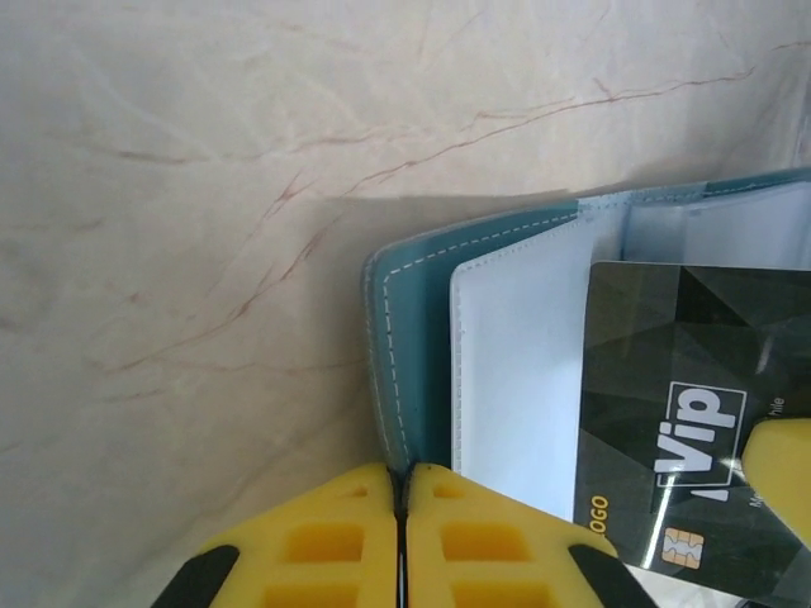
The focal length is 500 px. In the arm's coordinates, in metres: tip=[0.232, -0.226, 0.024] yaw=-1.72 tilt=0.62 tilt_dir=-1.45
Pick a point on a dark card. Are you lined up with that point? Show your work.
Dark card: at (700, 351)
Going straight down, the gripper lands at: (376, 469)
Error right in the picture ≈ 0.068 m
Error up in the picture ≈ 0.018 m
Picture right, in the arm's axes = (cos(yaw), sin(yaw)) = (cos(-1.72), sin(-1.72)) = (-0.149, -0.989)
Picture up, in the arm's axes = (-sin(yaw), cos(yaw)) = (0.989, -0.149)
Move = error right × picture right + error up × picture up = 0.068 × (-0.149, -0.989) + 0.018 × (0.989, -0.149) = (0.008, -0.070) m
Goal = tip + move = (0.232, -0.226) + (0.008, -0.070) = (0.240, -0.296) m
Distance to move = √(0.008² + (-0.070)²) = 0.070 m
Lined up (within 0.02 m)? 0.070 ≥ 0.02, so no
